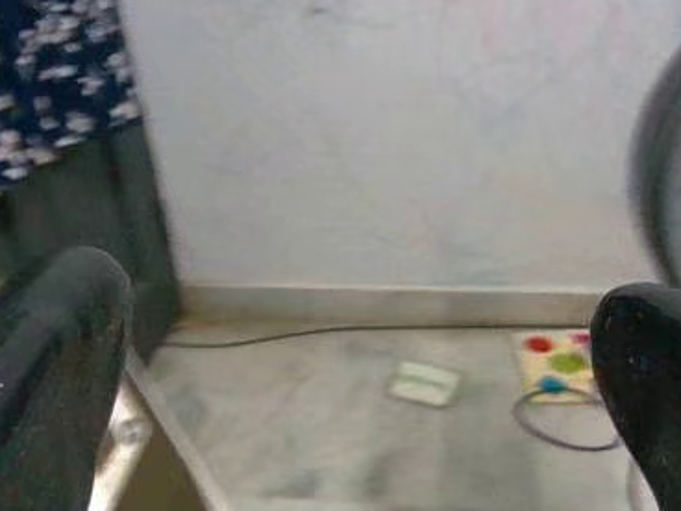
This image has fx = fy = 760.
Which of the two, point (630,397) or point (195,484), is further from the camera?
My answer is point (195,484).
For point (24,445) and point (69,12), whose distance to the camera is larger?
Point (69,12), by depth.
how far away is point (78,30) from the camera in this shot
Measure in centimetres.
Its depth is about 102.1 cm.
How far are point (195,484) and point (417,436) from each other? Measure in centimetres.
My estimate is 84.7 cm.
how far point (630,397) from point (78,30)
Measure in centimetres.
approx 105.8 cm
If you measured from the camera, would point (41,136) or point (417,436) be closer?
That's point (41,136).
